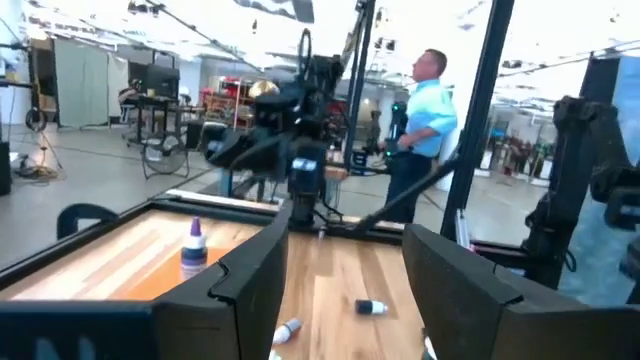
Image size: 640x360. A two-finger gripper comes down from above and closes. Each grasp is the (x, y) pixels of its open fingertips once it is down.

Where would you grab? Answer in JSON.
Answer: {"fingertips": [[344, 308], [396, 312]]}

